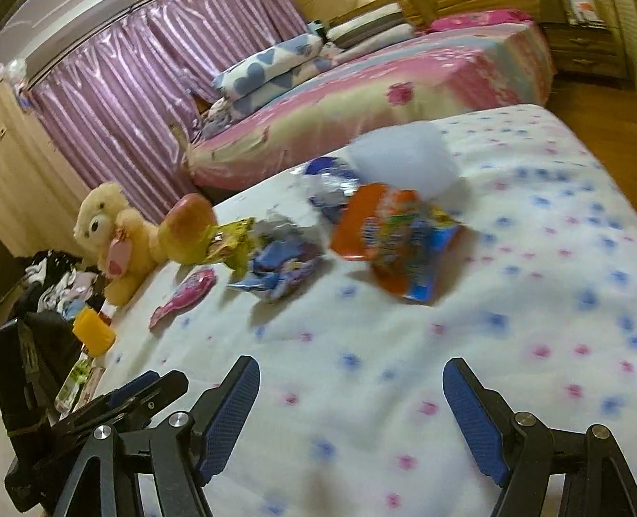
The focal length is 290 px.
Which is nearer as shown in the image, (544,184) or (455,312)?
(455,312)

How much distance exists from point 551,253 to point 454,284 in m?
0.058

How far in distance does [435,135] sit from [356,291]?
0.120 m

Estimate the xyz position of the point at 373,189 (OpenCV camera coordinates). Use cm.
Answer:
(3.2, -4.2, 17.0)

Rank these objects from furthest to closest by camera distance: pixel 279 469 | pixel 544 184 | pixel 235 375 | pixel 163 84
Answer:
pixel 163 84 → pixel 544 184 → pixel 279 469 → pixel 235 375

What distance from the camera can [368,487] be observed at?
91 mm

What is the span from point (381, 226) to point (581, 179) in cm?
14.9

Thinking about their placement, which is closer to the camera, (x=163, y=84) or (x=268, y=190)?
(x=268, y=190)

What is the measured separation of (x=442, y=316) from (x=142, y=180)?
2.277m

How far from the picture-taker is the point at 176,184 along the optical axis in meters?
2.025

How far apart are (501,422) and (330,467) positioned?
80mm

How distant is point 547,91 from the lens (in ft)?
2.965

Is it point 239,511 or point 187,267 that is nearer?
point 239,511

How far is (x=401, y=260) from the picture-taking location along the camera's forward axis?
0.158m

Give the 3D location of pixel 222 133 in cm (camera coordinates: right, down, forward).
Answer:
(-55.3, -71.6, 150.0)

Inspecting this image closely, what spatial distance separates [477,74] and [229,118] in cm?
148.6

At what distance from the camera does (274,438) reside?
13.0 centimetres

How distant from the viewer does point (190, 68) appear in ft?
6.147

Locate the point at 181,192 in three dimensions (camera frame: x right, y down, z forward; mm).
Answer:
(-1064, -524, 2059)

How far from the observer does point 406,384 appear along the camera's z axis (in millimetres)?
117

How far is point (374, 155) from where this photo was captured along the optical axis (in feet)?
0.638

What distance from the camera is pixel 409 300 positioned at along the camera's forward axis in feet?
0.482

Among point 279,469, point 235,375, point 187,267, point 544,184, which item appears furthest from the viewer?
point 187,267
